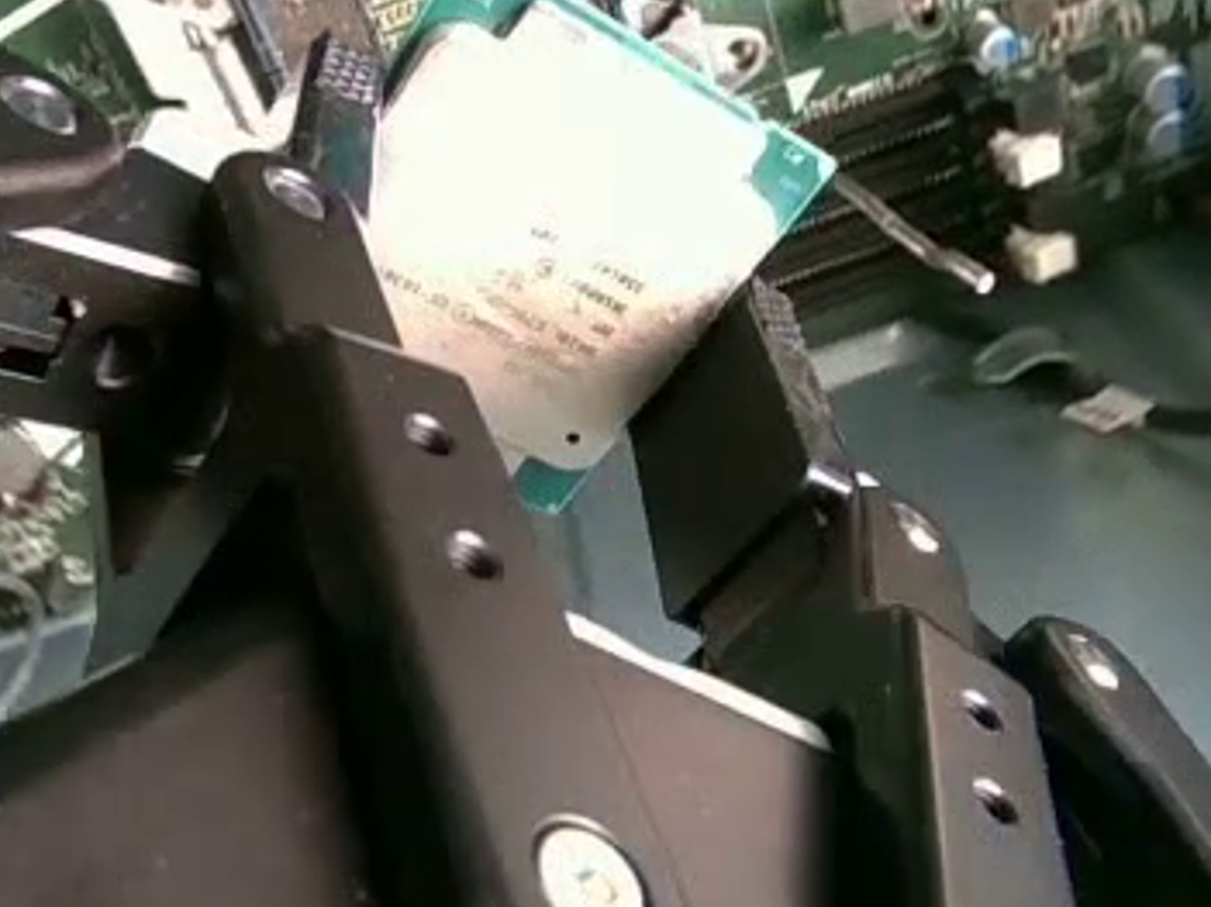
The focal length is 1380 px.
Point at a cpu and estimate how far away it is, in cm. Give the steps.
Pixel: (595, 212)
Opposite edges: (379, 118), (701, 326)
Size in pixels = sqrt((701 - 379)**2 + (326 - 118)**2) = 383 px
True size ~ 4.3 cm
Depth = focal length * true size / size in pixels = 1380 * 4.3 / 383 = 15.5 cm
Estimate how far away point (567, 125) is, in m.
0.140
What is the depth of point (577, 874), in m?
0.066
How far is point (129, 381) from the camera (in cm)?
11.2
